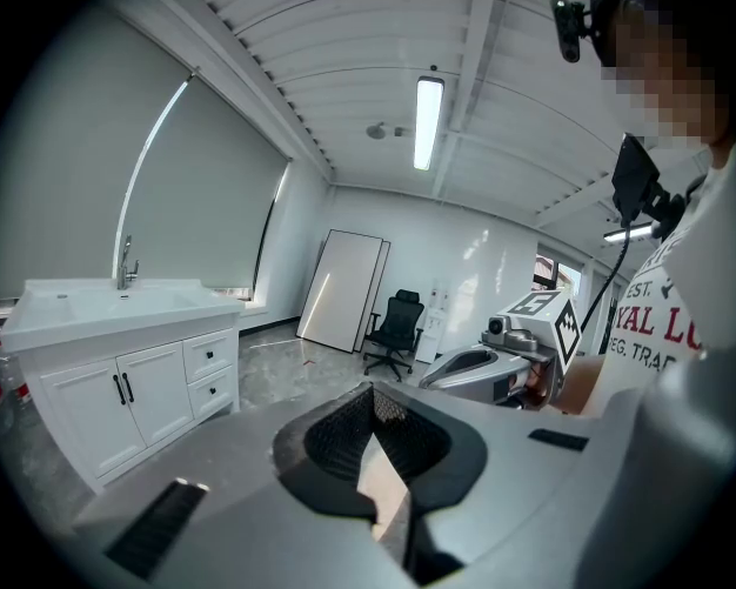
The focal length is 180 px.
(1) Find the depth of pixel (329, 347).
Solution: 257.9 cm
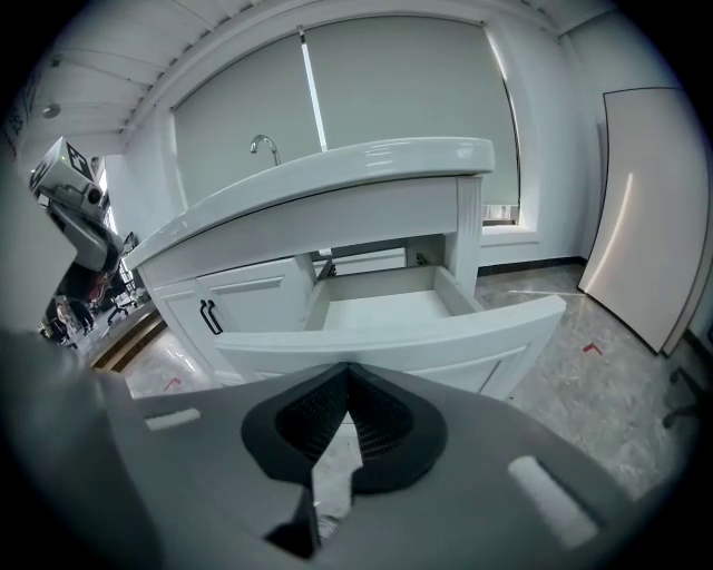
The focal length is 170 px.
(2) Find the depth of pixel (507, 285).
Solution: 115.0 cm
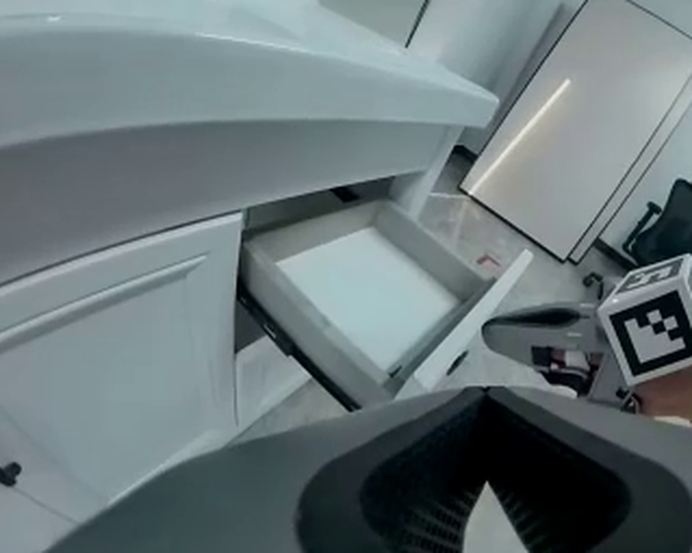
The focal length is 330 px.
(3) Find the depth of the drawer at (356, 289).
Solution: 46.8 cm
